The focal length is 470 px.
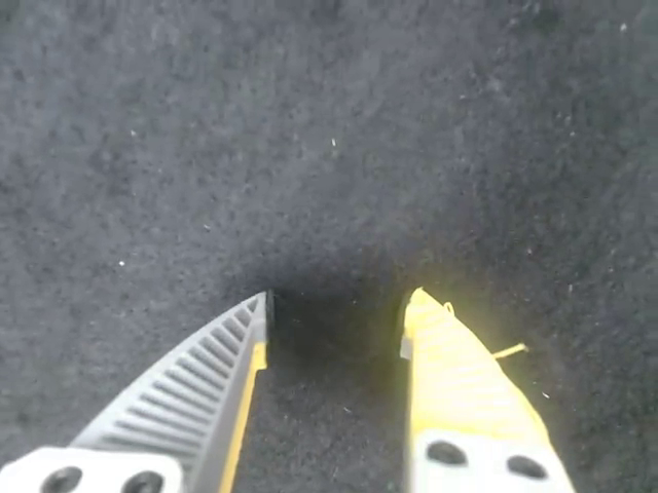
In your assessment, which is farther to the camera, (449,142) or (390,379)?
(390,379)

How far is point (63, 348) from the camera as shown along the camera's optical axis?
125mm

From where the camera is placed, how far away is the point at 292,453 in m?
0.139

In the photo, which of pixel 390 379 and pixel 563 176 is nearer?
pixel 563 176

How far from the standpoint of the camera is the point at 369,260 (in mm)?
118

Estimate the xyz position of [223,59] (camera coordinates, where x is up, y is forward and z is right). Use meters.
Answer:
(0.039, 0.101, -0.020)

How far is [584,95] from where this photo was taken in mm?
104

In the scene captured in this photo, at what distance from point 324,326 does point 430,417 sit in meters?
0.048

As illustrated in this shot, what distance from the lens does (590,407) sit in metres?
0.135

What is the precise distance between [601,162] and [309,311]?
0.079m

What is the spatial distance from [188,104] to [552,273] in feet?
0.321

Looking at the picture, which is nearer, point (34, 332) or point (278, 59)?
point (278, 59)

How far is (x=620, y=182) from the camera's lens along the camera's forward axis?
0.111 meters

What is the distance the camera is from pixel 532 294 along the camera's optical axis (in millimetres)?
122

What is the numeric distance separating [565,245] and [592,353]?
3.5cm

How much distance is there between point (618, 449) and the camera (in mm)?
142

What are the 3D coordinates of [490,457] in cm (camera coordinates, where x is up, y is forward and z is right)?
(-3.3, 7.2, 2.7)

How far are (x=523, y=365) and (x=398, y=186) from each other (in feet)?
0.207

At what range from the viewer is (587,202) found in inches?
4.45

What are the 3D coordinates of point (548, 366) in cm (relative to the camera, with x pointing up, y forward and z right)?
(-3.5, 12.9, 6.4)

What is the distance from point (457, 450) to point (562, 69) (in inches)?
3.22
